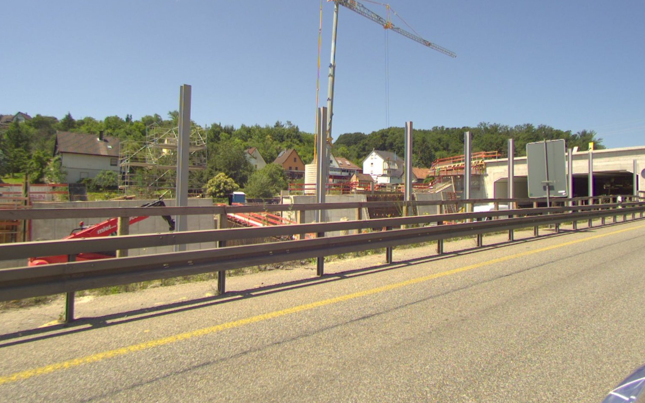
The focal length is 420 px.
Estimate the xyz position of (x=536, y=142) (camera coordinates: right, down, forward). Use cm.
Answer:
(796, -216, 1658)

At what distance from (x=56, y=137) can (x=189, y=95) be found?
257ft

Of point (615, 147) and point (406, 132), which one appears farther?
point (615, 147)

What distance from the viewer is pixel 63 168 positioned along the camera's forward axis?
235ft

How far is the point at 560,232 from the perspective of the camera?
50.1 feet

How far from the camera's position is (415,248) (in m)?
10.9

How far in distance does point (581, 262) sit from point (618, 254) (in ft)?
6.43

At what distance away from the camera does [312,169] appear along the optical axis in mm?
56713

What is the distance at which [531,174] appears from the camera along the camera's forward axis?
16.8 metres

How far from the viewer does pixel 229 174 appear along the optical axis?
7814cm

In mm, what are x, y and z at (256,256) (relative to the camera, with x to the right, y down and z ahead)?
(-5546, 4383, 34750)

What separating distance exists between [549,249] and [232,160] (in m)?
69.3

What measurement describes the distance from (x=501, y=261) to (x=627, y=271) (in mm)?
2005

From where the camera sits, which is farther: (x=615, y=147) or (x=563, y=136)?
(x=615, y=147)

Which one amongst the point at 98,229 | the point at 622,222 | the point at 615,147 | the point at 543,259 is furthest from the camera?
the point at 615,147

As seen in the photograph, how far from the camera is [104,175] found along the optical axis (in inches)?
2899

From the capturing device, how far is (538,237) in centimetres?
1363

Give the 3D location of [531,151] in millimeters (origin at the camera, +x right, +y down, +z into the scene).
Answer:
(7848, -1826, 16704)

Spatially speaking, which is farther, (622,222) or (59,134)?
(59,134)

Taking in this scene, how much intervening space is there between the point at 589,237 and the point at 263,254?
25670mm

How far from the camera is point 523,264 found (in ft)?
28.6

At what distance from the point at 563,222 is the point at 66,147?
3130 inches

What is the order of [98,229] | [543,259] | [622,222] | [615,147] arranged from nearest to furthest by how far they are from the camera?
[543,259] < [98,229] < [622,222] < [615,147]
